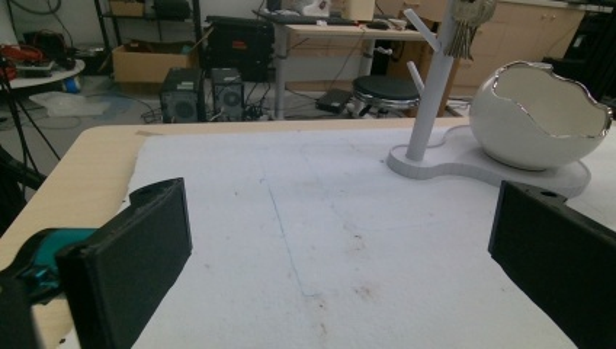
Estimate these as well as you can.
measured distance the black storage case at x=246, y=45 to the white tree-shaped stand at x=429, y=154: 250.6 cm
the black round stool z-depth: 129.5 cm
